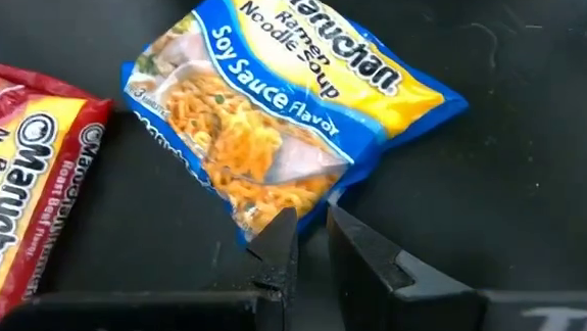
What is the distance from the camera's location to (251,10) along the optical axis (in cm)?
16.2

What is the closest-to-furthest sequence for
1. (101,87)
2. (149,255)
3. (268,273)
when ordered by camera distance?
1. (268,273)
2. (149,255)
3. (101,87)

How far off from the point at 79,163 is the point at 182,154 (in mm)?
79

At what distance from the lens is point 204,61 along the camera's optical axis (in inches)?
6.24

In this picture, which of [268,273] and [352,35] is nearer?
[268,273]

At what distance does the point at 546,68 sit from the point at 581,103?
0.02 m

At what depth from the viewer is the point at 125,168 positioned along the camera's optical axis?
19.8 centimetres

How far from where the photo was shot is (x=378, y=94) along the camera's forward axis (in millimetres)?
148

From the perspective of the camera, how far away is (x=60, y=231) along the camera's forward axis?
199 mm

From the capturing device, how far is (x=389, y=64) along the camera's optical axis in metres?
0.15

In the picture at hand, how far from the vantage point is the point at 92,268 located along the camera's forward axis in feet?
0.62

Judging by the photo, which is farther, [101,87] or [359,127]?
[101,87]

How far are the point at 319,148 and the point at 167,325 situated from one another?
0.11m

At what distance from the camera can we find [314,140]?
13.9cm

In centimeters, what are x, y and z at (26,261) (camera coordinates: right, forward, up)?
(-14.5, 17.5, -5.2)

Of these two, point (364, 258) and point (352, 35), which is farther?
point (352, 35)

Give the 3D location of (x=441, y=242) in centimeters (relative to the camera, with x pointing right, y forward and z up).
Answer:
(6.7, 15.0, -3.5)

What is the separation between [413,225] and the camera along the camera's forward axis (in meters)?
0.15

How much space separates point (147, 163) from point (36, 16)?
0.16m

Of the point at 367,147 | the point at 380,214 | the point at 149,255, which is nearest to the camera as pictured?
the point at 367,147

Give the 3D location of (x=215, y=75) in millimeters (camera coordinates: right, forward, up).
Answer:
(-36, 156, 42)

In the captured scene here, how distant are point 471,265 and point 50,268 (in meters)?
0.23

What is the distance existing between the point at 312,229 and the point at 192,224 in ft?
0.22
